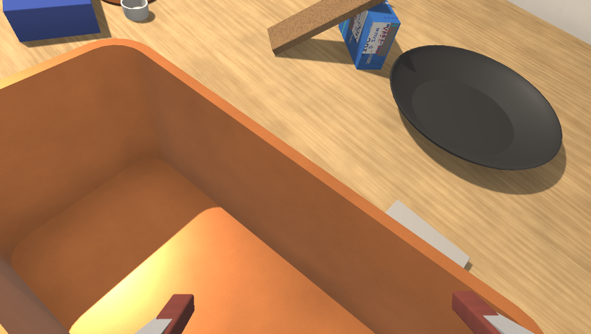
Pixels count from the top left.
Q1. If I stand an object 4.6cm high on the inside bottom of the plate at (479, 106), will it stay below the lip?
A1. no

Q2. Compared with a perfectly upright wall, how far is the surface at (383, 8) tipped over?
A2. roughly 90°

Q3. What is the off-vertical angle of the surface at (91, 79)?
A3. roughly 0°

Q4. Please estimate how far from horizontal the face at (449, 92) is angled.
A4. roughly 0°

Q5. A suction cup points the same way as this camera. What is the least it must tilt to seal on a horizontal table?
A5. roughly 37°

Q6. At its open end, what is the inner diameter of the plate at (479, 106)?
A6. roughly 21.7cm

